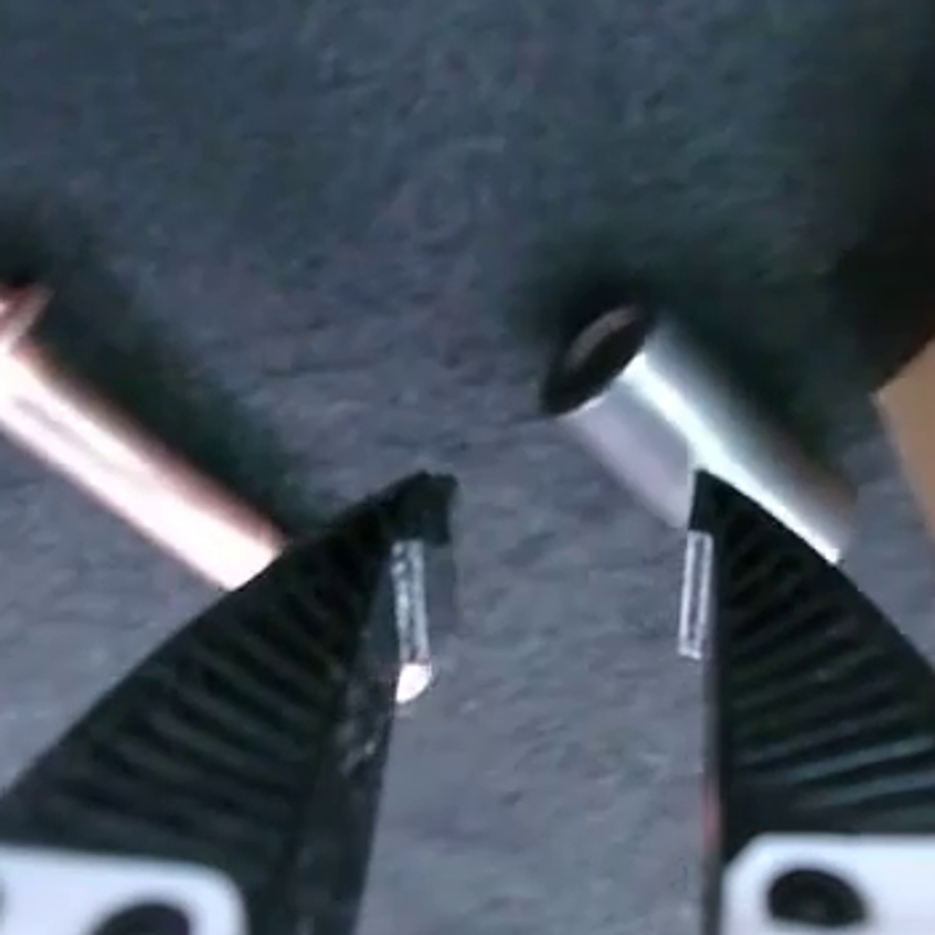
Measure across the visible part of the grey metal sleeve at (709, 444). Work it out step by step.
Physical size ≈ 2.0 cm
Endpoints: (651, 506), (750, 401)
Apparent size = √((750 - 651)² + (506 - 401)²) = 144 px
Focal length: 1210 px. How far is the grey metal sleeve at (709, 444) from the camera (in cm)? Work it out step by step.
Depth = focal length × physical size / apparent size = 1210 × 2.0 / 144 = 16.8 cm
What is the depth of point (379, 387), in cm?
16.1
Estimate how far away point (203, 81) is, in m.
0.141
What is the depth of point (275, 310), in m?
0.154
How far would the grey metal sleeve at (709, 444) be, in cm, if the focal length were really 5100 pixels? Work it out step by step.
Depth = focal length × physical size / apparent size = 5100 × 2.0 / 144 = 70.8 cm
